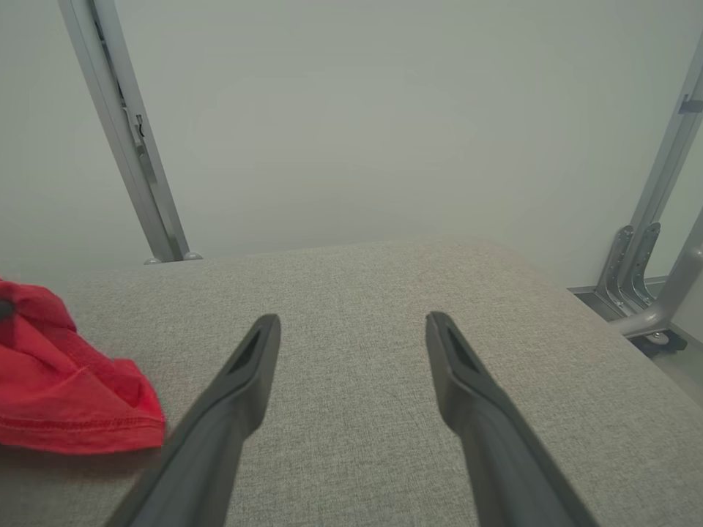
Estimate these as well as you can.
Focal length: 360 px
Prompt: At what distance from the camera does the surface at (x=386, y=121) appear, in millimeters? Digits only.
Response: 662

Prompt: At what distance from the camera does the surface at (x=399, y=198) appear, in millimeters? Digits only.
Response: 735

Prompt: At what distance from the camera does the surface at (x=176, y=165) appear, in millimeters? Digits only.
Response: 664

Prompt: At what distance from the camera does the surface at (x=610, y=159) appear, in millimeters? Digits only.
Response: 732

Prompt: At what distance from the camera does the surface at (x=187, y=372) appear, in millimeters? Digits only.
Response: 264

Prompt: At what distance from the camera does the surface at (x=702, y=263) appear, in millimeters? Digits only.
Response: 647

